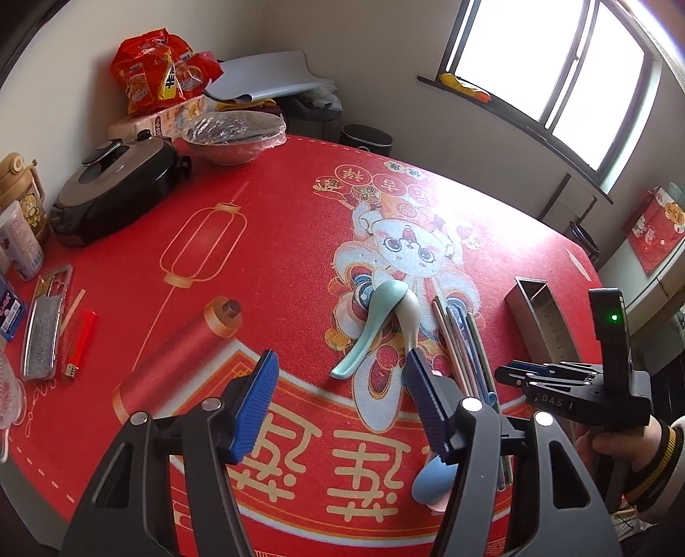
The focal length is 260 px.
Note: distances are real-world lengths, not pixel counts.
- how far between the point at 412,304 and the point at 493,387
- Best guess: 0.143 meters.
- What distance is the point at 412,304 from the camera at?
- 0.284 meters.
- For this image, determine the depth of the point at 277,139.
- 0.411 meters, roughly.
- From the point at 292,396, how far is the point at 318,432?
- About 0.040 meters.
